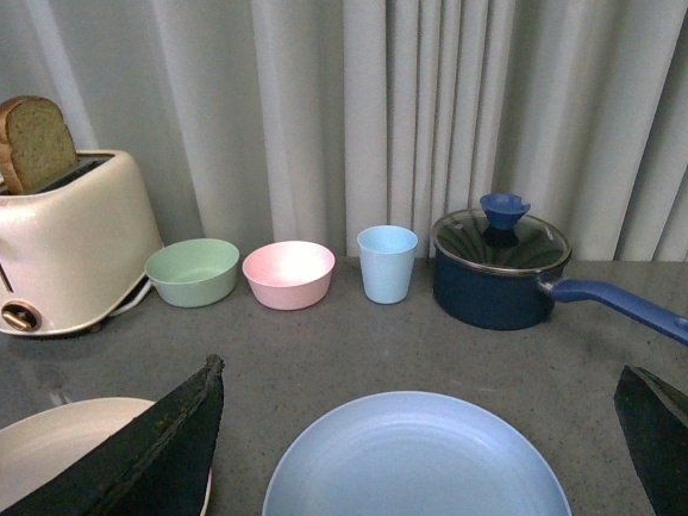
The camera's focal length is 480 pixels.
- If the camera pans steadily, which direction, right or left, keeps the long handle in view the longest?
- right
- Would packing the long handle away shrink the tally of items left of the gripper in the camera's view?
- no
